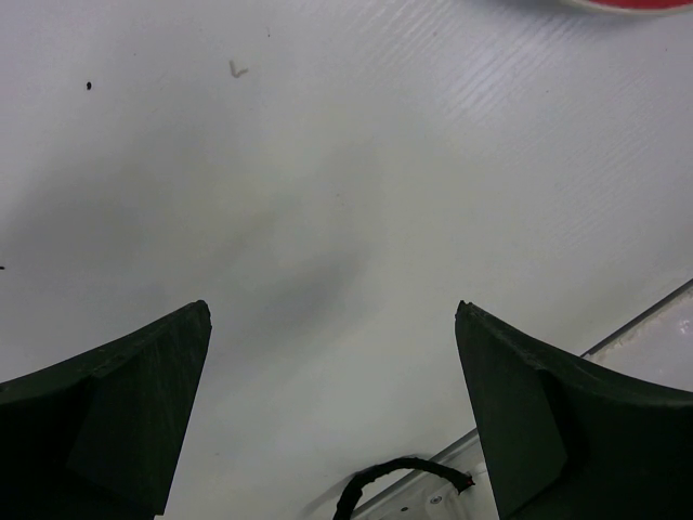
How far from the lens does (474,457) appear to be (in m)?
0.34

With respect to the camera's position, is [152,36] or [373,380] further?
[373,380]

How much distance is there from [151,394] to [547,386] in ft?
0.30

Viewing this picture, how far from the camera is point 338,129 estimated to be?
0.645 ft

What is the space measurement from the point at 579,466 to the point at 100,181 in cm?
20.3

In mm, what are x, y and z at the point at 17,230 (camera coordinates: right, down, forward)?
(-152, -14, 192)

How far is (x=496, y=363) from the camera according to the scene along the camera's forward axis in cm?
11.0

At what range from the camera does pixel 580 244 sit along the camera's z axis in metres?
0.26

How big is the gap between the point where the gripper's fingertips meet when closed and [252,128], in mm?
95

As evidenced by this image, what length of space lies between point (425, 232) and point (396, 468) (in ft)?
0.67

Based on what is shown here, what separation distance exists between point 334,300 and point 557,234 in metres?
0.14

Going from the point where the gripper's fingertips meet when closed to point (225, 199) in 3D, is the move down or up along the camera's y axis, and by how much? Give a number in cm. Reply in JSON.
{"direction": "up", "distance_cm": 4.8}

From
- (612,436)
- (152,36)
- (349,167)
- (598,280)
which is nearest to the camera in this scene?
(612,436)

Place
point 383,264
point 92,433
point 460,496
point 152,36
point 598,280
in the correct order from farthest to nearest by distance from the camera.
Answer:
point 460,496 → point 598,280 → point 383,264 → point 152,36 → point 92,433

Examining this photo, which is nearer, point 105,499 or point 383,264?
point 105,499

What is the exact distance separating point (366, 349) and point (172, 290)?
121 mm

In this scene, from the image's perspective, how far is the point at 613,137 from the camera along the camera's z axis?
22.4 cm

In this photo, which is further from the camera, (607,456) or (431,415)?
(431,415)

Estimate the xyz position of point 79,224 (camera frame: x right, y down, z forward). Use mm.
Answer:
(-126, -17, 196)

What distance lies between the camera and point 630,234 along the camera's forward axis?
0.856ft

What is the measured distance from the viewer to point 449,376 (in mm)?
297

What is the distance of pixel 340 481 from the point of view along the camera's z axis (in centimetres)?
33.7

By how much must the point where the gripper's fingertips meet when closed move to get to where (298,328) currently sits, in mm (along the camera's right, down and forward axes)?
(-24, 22, 102)

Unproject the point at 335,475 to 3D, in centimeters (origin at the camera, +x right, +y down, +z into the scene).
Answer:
(-1.2, 16.8, 33.1)

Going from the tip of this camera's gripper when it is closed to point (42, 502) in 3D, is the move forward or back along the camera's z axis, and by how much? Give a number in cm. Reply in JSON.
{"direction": "back", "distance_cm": 7.7}

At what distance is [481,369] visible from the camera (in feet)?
0.40

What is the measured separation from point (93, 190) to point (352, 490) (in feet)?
0.91
